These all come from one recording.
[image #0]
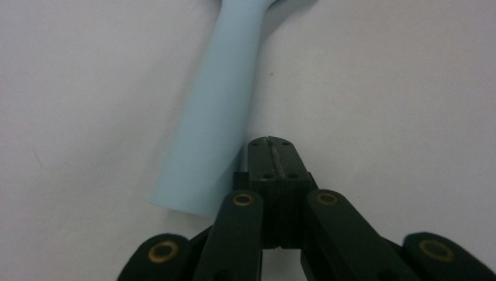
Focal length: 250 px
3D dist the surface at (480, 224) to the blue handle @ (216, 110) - 4.9 inches
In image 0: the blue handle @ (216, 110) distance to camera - 4.4 inches
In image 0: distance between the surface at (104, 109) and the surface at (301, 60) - 4.1 inches
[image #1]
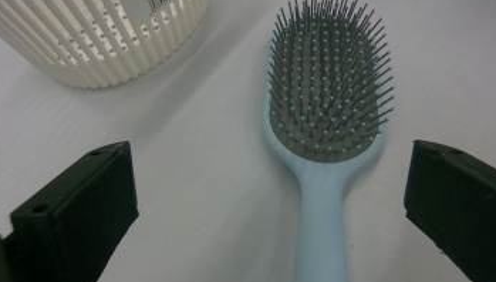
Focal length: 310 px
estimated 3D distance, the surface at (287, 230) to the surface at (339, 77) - 3.6 inches
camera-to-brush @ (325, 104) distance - 6.7 inches
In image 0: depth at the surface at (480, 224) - 4.3 inches
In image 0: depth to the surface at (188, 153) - 4.0 inches
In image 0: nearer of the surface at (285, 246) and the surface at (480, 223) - the surface at (285, 246)
